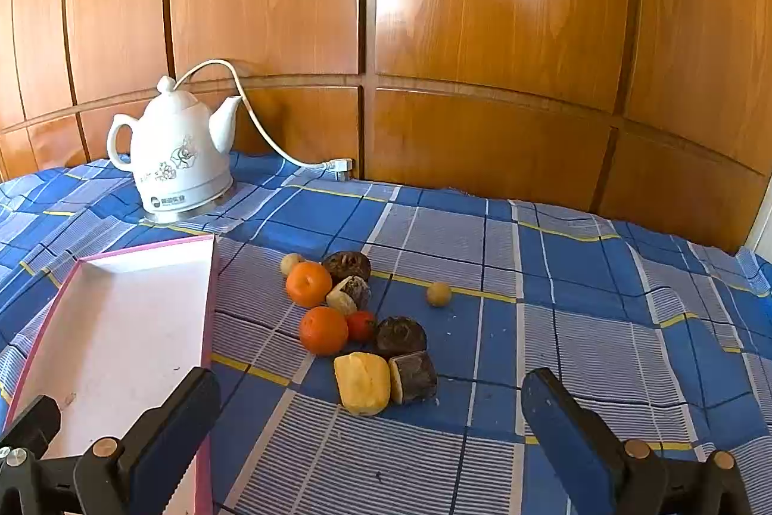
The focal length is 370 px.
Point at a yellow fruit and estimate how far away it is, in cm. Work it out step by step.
Location: (363, 375)
Edge pixels: (339, 389), (390, 377)
Size in the image = sqrt((390 - 339)^2 + (389 - 377)^2) = 52 px
Actual size ≈ 3.7 cm
Depth = focal length * actual size / size in the image = 370 * 3.7 / 52 = 26.3 cm
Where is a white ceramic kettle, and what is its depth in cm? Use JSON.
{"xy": [180, 146], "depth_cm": 41.9}
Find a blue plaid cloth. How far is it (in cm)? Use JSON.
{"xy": [435, 507], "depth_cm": 18.8}
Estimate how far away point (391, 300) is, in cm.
35.1
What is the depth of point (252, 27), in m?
0.483
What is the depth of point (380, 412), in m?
0.250
